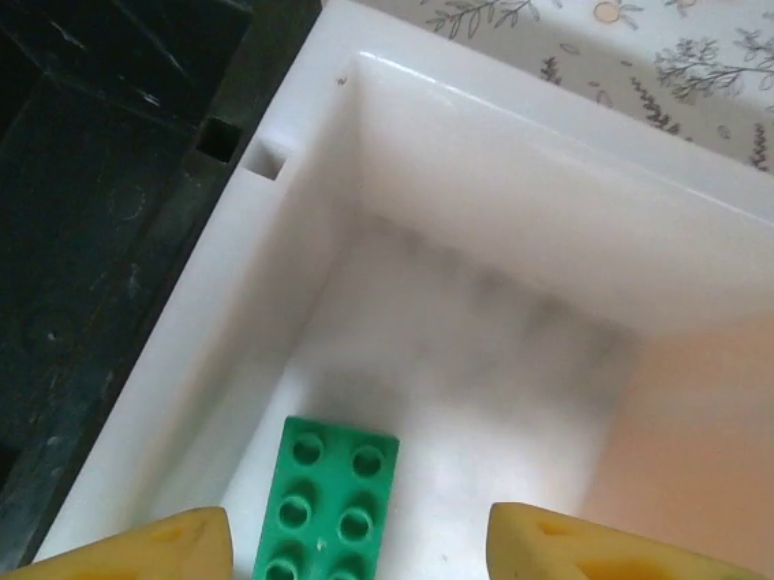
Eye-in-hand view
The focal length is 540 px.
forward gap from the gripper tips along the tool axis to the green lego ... 3.2 centimetres.
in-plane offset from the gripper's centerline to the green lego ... Left by 1.0 centimetres / down by 3.6 centimetres.
